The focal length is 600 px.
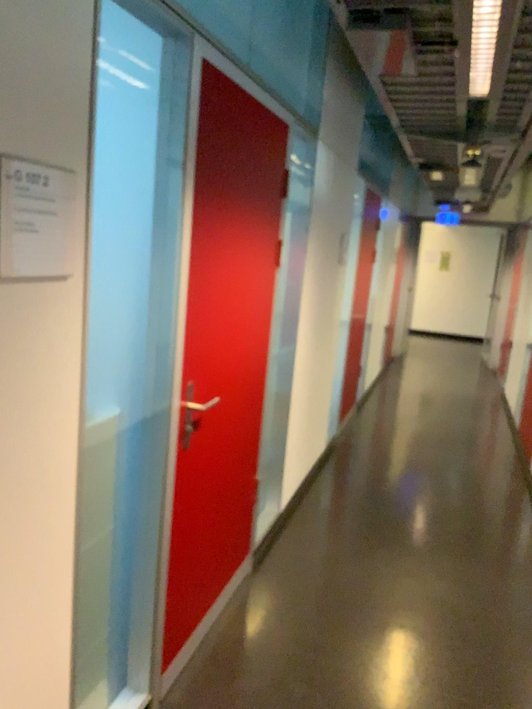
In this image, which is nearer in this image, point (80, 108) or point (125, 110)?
point (80, 108)

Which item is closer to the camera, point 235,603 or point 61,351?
point 61,351

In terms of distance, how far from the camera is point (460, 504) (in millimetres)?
3969

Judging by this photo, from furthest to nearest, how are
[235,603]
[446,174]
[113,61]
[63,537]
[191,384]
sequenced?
[446,174]
[235,603]
[191,384]
[113,61]
[63,537]

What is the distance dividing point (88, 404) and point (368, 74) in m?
1.57

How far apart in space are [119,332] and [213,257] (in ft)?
1.61

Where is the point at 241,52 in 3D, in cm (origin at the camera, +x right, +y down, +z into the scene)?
(-12, -146, 297)

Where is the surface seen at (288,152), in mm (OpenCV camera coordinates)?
(106, -889, 2732)

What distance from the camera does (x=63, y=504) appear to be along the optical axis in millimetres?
1352

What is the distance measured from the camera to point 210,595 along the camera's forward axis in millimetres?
2463

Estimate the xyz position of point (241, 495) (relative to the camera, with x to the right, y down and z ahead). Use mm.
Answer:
(-108, 672, 2695)

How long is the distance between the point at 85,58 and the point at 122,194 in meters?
0.43

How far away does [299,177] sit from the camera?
9.60ft

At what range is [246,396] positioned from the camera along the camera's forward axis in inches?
103

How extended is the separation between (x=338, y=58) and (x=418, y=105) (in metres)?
0.70

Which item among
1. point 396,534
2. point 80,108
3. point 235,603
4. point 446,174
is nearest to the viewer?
point 80,108

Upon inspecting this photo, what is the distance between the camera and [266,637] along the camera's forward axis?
245 cm

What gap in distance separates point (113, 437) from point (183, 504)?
0.47 m

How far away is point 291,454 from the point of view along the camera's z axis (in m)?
3.61

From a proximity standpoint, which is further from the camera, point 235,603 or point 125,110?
point 235,603

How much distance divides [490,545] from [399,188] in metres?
2.93

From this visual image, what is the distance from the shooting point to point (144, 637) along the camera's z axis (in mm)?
1995

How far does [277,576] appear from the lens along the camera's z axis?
2.91 m
